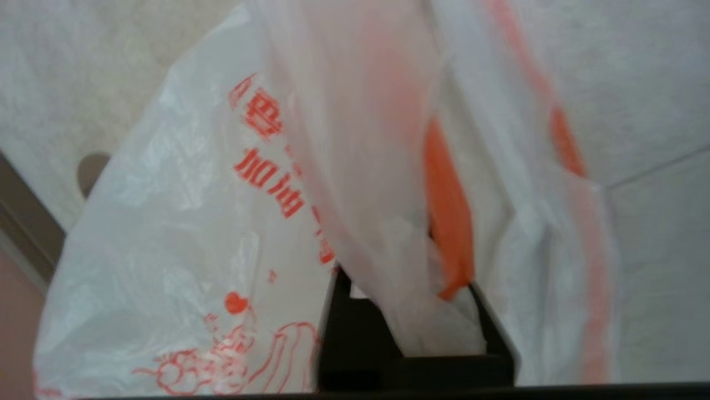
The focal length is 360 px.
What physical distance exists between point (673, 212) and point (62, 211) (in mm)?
487

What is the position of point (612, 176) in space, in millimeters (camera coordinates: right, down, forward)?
(149, -15, 206)

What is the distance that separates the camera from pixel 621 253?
218mm

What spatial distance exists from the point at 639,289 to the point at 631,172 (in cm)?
7.8

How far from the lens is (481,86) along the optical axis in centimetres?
18.5

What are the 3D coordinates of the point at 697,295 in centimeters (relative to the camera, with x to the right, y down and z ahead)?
(20.9, 5.6, 21.7)

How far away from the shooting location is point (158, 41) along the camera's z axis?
0.253m

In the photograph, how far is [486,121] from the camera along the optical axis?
0.188 meters

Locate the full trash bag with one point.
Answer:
(182, 221)

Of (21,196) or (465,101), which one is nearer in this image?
(465,101)

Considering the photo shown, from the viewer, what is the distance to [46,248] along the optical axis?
0.341 metres

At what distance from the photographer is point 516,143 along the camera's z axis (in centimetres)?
19.0

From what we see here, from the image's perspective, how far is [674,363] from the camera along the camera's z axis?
0.235 m

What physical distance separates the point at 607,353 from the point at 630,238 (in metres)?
0.074

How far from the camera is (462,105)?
188mm

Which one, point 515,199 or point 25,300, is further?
point 25,300

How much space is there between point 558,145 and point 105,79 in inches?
12.64

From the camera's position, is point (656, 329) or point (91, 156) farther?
point (91, 156)
